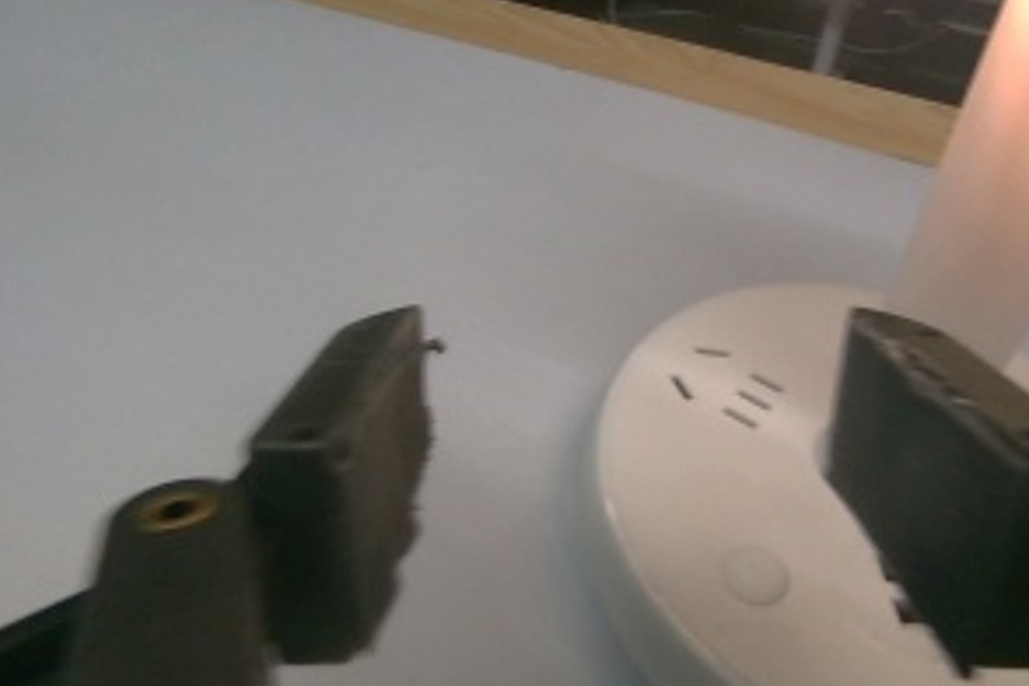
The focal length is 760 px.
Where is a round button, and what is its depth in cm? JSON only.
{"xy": [757, 575], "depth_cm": 14.0}
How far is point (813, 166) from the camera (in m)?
0.291
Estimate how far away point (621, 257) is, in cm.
24.9
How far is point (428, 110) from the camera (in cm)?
31.1
